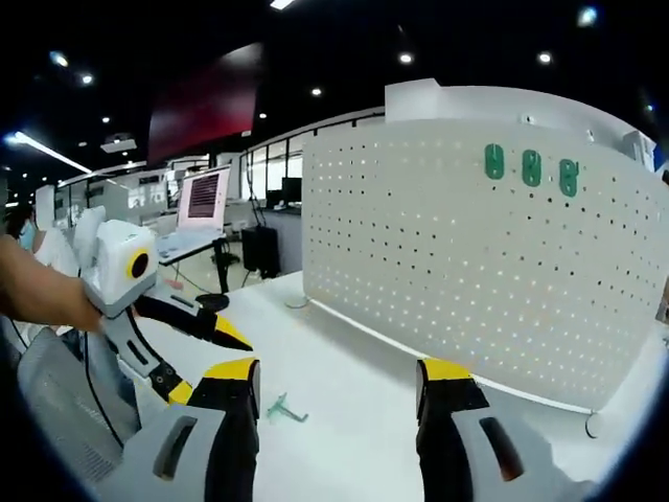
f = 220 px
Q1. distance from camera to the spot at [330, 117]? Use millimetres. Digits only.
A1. 3778

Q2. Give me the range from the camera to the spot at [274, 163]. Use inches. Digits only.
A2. 208.8

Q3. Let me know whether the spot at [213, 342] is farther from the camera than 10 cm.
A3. yes

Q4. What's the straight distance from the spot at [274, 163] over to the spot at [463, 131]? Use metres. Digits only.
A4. 5.900

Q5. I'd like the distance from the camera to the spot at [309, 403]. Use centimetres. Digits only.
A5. 25.0

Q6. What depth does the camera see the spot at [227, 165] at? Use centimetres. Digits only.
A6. 63.9

